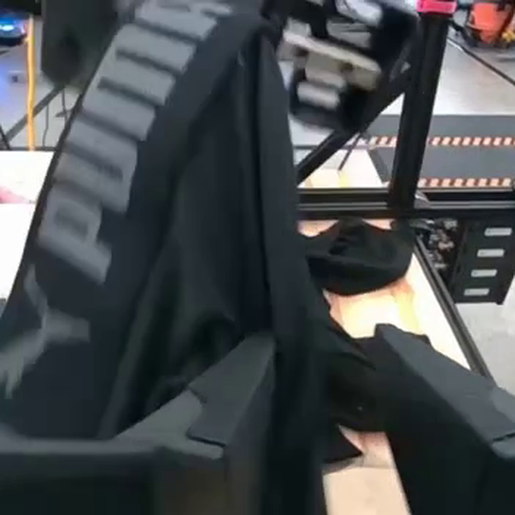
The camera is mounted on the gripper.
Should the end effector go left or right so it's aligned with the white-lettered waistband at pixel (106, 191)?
left
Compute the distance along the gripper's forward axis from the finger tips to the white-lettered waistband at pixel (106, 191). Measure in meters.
0.027
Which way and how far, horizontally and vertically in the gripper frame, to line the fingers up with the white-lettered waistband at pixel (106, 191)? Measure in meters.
left by 0.057, up by 0.032
